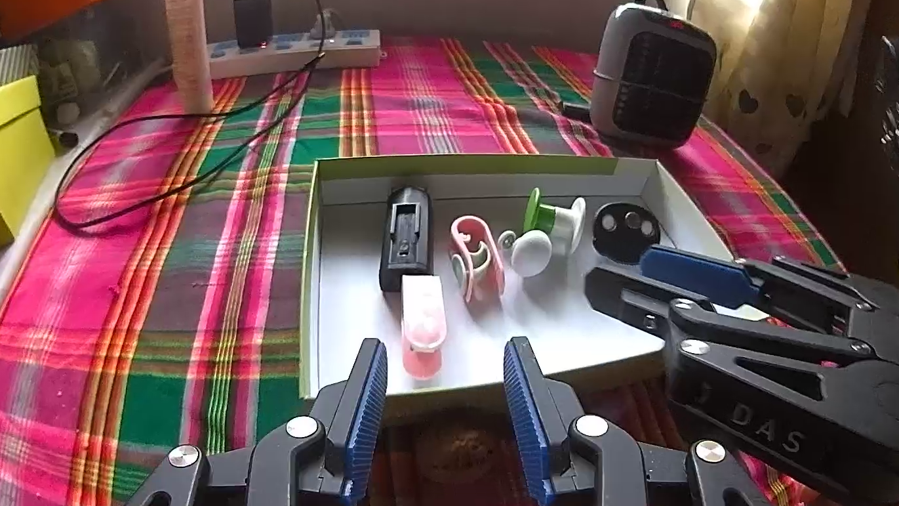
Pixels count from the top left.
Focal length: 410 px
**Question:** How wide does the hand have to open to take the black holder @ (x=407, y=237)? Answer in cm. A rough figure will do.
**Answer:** 2 cm

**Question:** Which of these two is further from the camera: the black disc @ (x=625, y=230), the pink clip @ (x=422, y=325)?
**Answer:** The black disc

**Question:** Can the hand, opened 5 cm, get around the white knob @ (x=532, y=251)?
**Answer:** Yep

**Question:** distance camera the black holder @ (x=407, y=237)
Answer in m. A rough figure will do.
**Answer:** 0.20 m

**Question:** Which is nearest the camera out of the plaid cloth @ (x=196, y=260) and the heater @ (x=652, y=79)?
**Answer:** The plaid cloth

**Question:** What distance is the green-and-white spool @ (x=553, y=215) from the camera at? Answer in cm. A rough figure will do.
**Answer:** 22 cm

